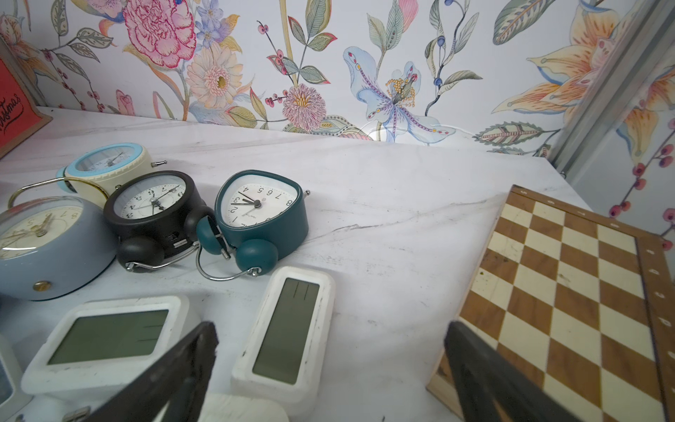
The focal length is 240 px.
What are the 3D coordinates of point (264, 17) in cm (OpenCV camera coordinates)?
(-11.2, -29.6, 40.4)

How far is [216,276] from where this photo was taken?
0.230 metres

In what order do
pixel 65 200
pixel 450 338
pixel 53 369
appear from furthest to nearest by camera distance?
pixel 65 200 → pixel 53 369 → pixel 450 338

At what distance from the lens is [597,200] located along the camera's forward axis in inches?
13.50

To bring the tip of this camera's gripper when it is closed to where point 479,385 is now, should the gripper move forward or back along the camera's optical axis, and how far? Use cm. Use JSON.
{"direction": "back", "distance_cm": 2.0}

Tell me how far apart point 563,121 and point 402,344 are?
447 millimetres

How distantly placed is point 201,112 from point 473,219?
0.551 meters

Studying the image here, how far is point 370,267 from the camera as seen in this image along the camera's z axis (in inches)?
9.28

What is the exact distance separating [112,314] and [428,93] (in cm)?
48.4

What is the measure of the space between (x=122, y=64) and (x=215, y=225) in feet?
1.678

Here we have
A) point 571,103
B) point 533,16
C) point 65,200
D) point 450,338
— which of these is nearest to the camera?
point 450,338

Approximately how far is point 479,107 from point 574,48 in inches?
5.01

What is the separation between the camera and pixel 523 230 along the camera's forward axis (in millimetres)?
225

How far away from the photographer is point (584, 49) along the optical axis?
332mm

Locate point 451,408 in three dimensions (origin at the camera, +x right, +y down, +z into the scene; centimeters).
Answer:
(7.9, 12.4, 15.2)

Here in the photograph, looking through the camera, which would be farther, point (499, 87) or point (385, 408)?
point (499, 87)

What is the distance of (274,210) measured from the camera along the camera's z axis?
227 millimetres

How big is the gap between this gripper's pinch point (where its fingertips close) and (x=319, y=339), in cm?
7.3

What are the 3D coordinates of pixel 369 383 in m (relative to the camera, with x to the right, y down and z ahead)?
(0.028, 0.119, 0.165)

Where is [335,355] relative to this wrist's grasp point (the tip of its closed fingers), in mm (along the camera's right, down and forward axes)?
(4, 57, 83)

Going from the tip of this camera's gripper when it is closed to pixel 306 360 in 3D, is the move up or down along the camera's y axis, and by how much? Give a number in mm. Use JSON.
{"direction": "down", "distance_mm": 43}

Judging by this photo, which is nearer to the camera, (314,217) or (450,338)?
(450,338)

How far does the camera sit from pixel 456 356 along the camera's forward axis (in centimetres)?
8.8

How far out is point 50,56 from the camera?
0.527 meters

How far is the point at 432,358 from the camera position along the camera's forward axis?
0.578 ft

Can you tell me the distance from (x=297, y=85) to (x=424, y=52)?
8.92 inches

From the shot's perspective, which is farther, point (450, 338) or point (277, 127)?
point (277, 127)
